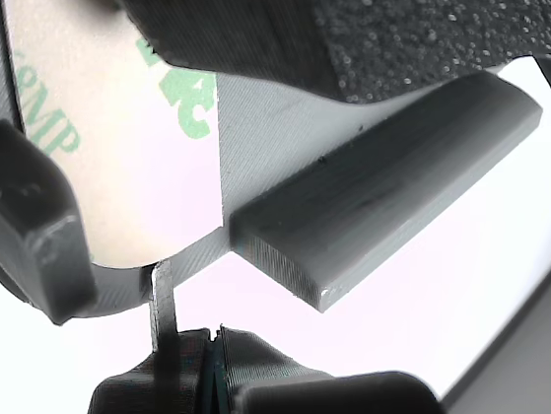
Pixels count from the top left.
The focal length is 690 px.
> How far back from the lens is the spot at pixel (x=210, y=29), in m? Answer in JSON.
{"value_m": 0.061}
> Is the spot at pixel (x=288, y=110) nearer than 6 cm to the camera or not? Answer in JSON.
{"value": false}
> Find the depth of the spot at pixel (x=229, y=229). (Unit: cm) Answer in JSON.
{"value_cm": 11.9}
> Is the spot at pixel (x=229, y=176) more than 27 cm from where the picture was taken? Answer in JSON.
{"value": false}
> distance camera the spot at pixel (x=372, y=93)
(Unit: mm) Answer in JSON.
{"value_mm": 66}
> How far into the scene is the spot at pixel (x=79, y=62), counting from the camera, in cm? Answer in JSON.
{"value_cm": 7.7}
